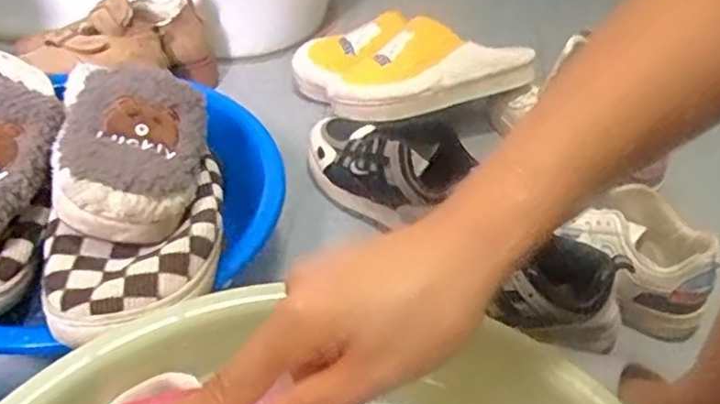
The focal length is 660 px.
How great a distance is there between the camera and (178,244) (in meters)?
0.467

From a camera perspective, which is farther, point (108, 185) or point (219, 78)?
point (219, 78)

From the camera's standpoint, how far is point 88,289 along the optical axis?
1.434ft

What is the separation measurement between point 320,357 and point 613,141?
151 millimetres

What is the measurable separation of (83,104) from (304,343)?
1.134 feet

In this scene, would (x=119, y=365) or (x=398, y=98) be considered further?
(x=398, y=98)

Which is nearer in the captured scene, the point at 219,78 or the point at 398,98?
the point at 398,98

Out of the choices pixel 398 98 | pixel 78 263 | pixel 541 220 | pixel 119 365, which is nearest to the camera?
pixel 541 220

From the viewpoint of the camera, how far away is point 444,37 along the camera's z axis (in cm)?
75.9

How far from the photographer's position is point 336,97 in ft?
2.488

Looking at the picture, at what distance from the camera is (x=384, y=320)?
254 millimetres

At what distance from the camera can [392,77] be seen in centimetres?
74.0

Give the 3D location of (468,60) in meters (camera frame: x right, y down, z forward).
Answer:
(0.124, -0.163, 0.755)

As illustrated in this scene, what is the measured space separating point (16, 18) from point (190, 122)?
2.861 ft

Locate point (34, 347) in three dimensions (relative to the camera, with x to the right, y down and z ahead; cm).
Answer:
(-22.4, 10.1, 45.2)

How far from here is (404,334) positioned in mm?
253

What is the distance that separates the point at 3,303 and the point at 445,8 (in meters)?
0.956

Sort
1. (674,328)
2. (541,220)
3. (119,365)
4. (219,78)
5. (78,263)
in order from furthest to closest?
(219,78)
(674,328)
(78,263)
(119,365)
(541,220)

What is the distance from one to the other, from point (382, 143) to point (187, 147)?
0.222 metres

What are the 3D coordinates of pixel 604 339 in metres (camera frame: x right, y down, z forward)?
(0.214, 0.120, 0.576)

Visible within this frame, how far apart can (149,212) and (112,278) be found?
0.172 feet

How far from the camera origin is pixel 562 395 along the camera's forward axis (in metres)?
0.438

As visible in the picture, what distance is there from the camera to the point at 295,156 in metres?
0.755
